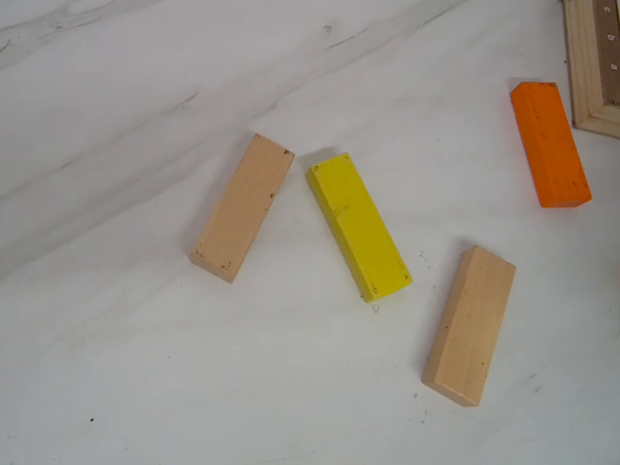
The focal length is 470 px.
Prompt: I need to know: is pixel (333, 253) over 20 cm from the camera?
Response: Yes

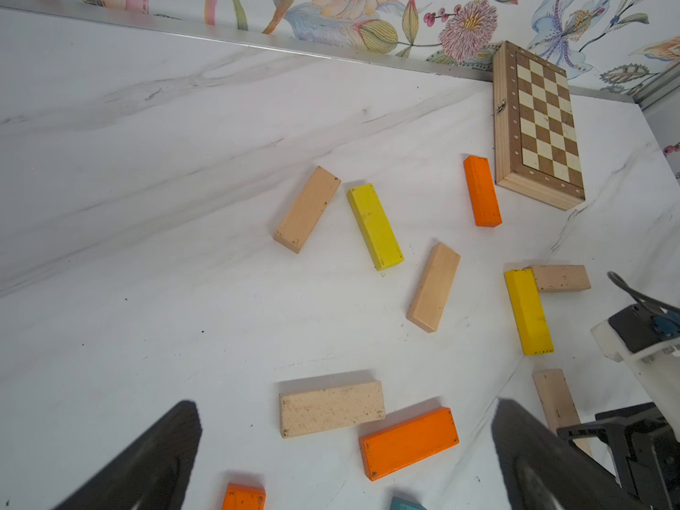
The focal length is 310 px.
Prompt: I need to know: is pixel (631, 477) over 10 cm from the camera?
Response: Yes

